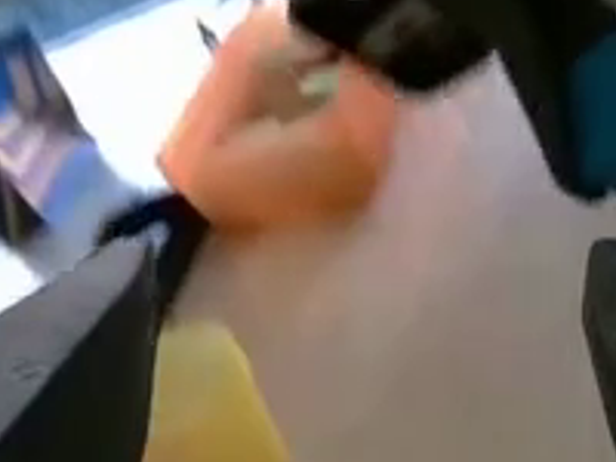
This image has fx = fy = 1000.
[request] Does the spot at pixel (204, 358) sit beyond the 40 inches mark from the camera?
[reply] No
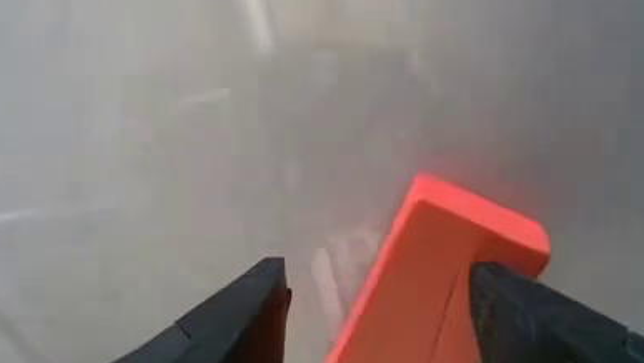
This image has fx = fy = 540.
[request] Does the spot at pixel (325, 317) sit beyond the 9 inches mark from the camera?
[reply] No
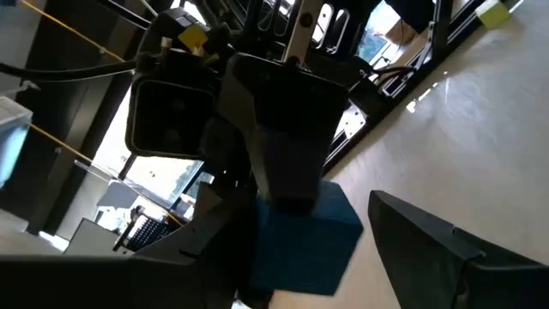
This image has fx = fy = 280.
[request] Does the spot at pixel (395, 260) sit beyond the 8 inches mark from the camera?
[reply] No
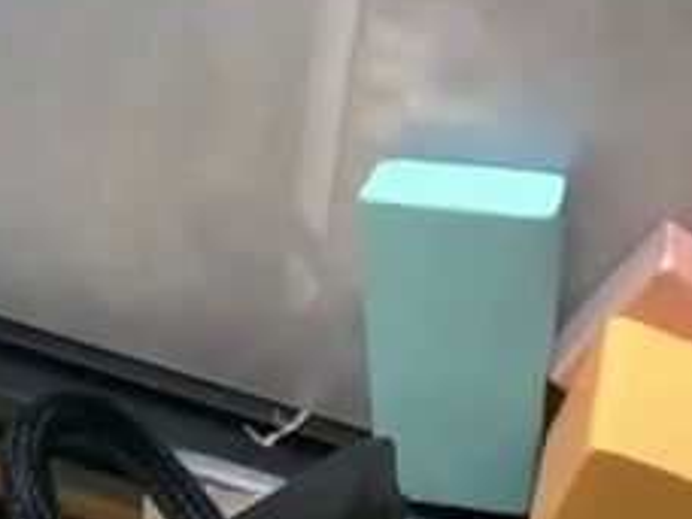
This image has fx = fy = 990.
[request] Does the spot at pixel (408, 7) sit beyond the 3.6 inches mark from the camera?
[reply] Yes
